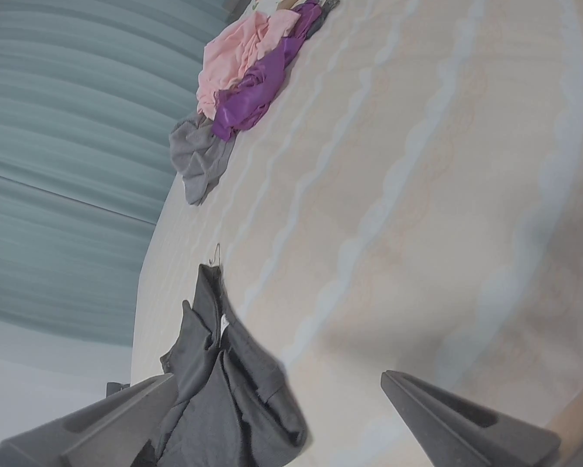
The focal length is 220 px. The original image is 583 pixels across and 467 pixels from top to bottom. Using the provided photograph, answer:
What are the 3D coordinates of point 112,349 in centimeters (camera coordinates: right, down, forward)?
(-199.3, 123.3, 182.6)

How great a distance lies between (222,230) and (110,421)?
282 mm

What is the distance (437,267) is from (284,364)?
118 mm

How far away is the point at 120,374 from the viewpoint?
1.666 meters

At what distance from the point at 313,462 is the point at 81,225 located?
6.623 feet

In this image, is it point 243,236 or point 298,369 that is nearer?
point 298,369

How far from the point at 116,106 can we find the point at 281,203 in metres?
1.616

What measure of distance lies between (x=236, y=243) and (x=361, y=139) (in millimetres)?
176

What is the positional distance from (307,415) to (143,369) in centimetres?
71.5

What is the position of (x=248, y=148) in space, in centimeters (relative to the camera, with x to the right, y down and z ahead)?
(-6.4, -13.1, 33.5)

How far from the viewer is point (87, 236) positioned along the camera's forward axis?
4.440 feet

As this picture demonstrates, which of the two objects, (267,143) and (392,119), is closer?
(392,119)

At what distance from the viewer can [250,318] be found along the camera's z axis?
193mm

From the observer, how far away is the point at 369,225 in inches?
5.18

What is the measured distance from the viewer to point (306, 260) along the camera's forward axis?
164mm

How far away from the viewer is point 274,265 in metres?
0.192

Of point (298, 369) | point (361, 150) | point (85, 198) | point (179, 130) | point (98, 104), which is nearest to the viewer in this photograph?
point (298, 369)

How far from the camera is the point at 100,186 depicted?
1269mm

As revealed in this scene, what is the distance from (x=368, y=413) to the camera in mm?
88

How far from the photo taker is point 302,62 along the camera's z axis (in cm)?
29.7

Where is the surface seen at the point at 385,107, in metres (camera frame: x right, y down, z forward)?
(0.069, -0.092, 0.150)

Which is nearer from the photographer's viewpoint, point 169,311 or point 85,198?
point 169,311

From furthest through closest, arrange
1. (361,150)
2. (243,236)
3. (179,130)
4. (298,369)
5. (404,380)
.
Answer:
(179,130) > (243,236) > (361,150) > (298,369) > (404,380)
